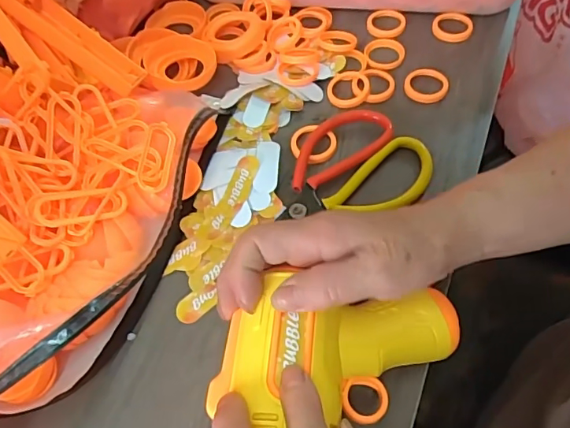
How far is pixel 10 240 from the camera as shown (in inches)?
10.03

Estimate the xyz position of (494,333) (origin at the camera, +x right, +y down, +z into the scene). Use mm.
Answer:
(175, 99, 406)

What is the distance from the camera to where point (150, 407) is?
11.10 inches

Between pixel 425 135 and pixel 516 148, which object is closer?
pixel 425 135

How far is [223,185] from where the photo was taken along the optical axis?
36.0 centimetres

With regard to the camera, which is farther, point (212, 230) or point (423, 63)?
point (423, 63)

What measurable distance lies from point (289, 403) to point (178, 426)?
0.10 m

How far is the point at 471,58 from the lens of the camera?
0.42m

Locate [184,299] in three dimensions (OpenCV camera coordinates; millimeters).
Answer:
(-65, 55, 318)

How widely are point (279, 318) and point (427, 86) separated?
252mm

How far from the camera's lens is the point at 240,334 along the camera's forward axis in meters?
0.25

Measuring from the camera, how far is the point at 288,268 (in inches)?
10.29

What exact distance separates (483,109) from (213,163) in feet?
0.71

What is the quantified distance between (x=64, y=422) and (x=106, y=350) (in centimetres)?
4.4

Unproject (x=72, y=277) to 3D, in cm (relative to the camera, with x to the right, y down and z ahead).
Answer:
(-12.8, 3.8, 29.5)

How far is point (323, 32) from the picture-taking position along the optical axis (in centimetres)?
44.3

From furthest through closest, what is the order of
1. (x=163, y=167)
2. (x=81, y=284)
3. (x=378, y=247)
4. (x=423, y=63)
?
(x=423, y=63) > (x=163, y=167) > (x=81, y=284) > (x=378, y=247)

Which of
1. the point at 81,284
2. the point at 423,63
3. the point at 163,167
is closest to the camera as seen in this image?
the point at 81,284

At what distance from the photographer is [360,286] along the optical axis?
0.24m

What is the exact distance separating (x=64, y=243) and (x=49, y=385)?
0.08 m

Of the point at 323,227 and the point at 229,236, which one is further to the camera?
the point at 229,236

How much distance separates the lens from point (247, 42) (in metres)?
0.43

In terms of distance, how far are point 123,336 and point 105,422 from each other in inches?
1.95
